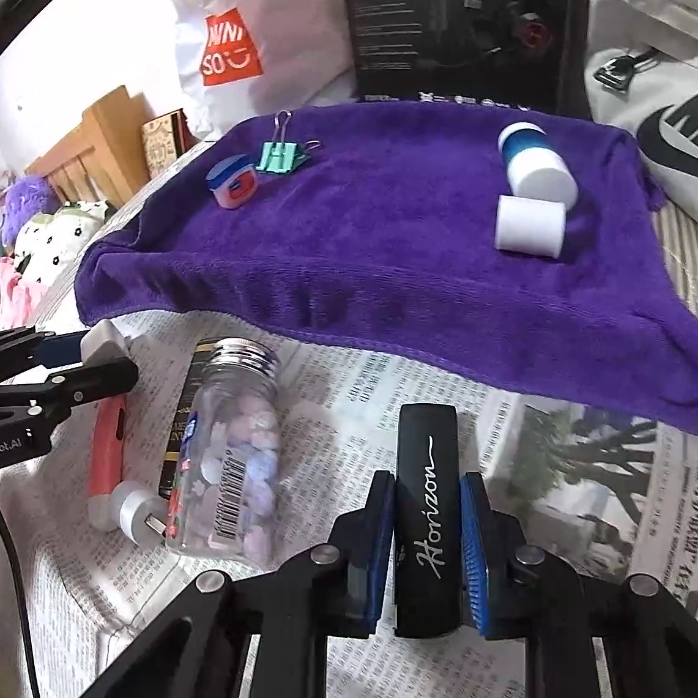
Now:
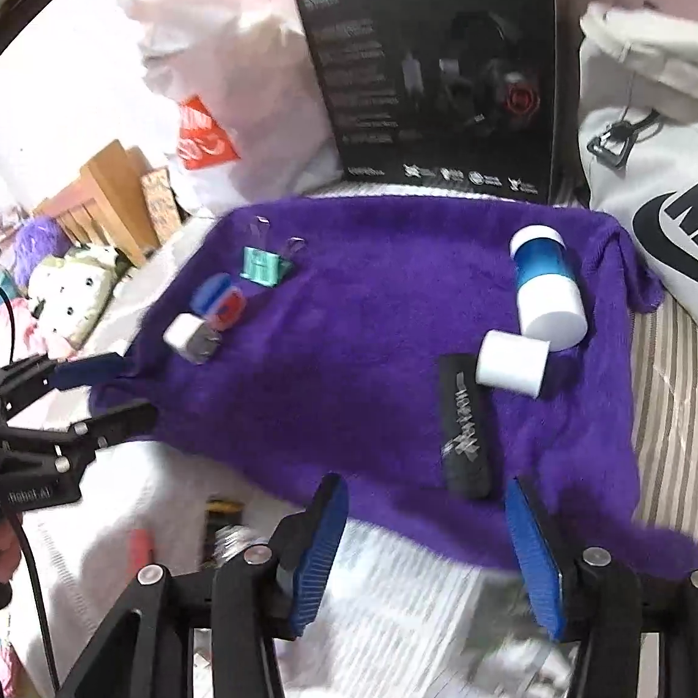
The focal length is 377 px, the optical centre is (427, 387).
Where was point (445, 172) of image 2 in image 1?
[458, 98]
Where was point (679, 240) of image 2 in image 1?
[679, 143]
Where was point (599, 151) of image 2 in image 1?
[605, 78]
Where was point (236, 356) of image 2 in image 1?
[247, 224]
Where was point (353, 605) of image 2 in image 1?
[368, 441]
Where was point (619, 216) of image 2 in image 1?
[624, 128]
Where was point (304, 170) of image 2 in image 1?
[320, 94]
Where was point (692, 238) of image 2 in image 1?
[691, 139]
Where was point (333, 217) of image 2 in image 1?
[353, 120]
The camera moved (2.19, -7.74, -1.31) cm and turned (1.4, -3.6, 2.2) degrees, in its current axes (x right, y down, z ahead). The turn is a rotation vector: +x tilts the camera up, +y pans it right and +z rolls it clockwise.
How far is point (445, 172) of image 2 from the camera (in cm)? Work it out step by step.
Match in image 1: (458, 98)
Lens distortion: too large to triangulate
Estimated depth: about 29.9 cm
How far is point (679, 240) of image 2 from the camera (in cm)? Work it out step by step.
Match in image 1: (679, 143)
Lens distortion: too large to triangulate
Estimated depth: about 17.5 cm
